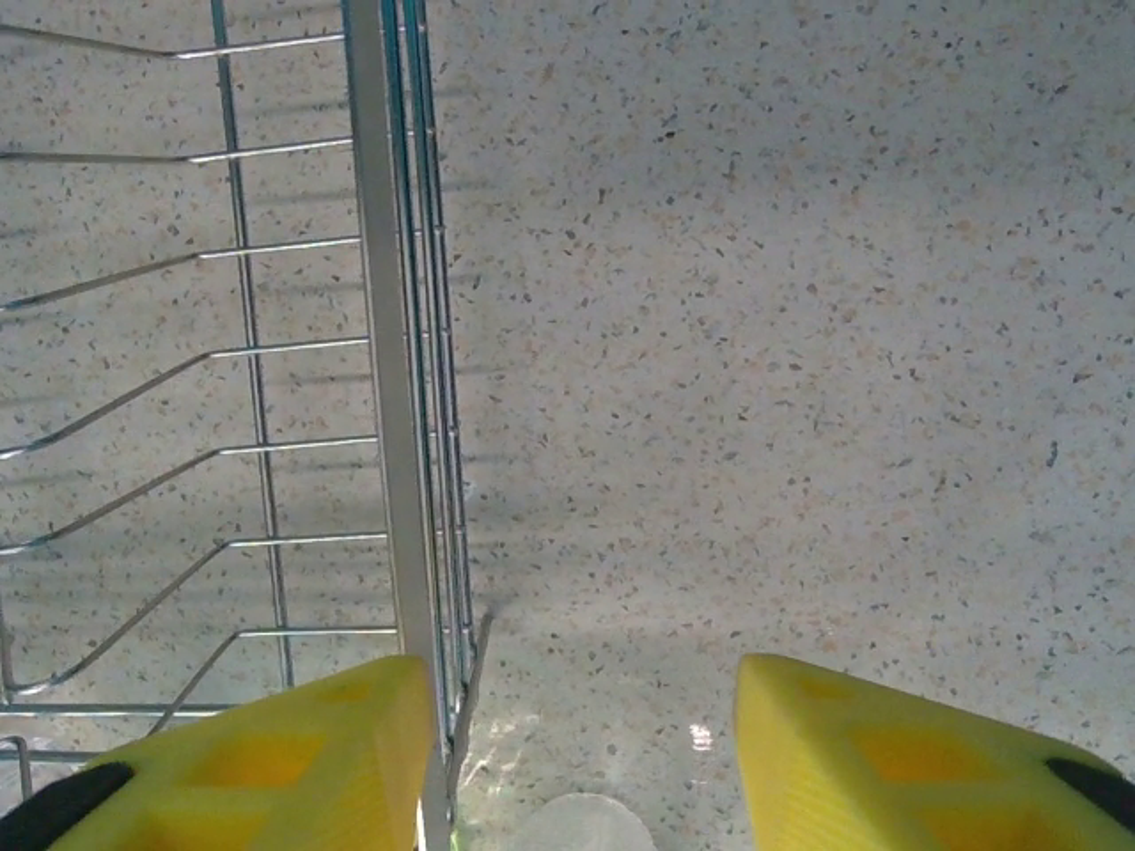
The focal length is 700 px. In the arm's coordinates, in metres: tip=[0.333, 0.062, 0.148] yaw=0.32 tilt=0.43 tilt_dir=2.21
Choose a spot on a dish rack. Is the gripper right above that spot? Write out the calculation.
Dish rack: at (396, 243)
Where the gripper would land: (638, 516)
Error right in the image ≈ -0.037 m
Error up in the image ≈ 0.067 m
Image right, in the arm's axes = (cos(yaw), sin(yaw)) = (cos(0.32), sin(0.32)) = (0.949, 0.315)
Image up, in the arm's axes = (-sin(yaw), cos(yaw)) = (-0.315, 0.949)
Move = error right · image right + error up · image up = -0.037 · (0.949, 0.315) + 0.067 · (-0.315, 0.949) = (-0.056, 0.052) m
Goal = tip + move = (0.333, 0.062) + (-0.056, 0.052) = (0.277, 0.114) m
Length of the move = √((-0.056)² + 0.052²) = 0.076 m
Lined up (within 0.02 m)? 0.076 ≥ 0.02, so no
